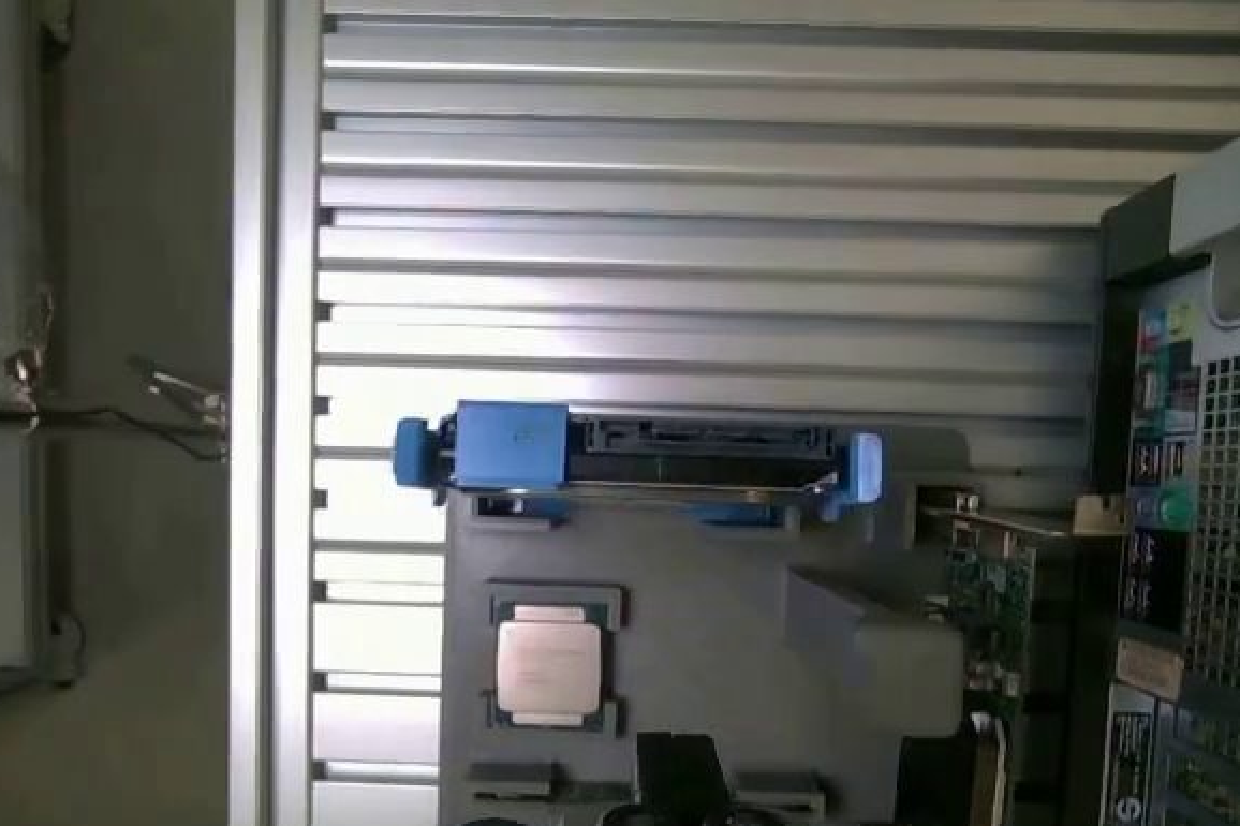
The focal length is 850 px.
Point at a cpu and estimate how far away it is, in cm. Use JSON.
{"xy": [554, 659], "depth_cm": 34.4}
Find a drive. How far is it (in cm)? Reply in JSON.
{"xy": [646, 458], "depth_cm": 20.5}
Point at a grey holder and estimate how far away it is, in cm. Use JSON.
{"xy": [734, 687], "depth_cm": 35.7}
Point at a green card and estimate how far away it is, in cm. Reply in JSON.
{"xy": [983, 614], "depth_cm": 30.0}
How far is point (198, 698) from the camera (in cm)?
119.9
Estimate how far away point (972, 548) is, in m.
0.30
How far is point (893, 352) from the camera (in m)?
0.36
